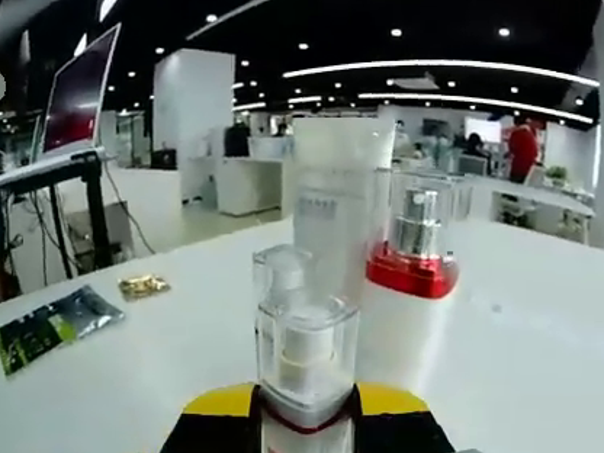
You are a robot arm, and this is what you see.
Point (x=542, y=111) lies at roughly 414.8 cm from the camera.
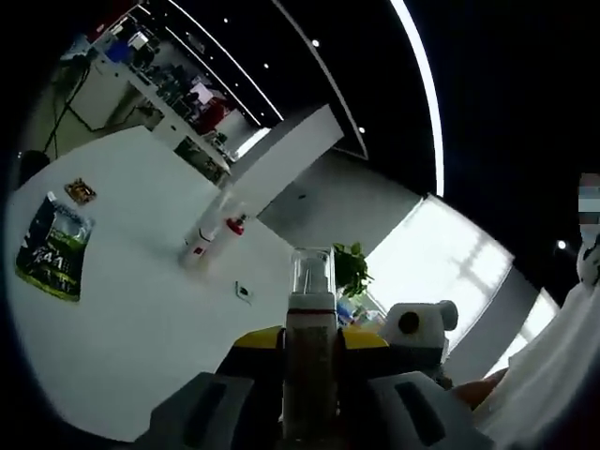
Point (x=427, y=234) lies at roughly 242.1 cm from the camera.
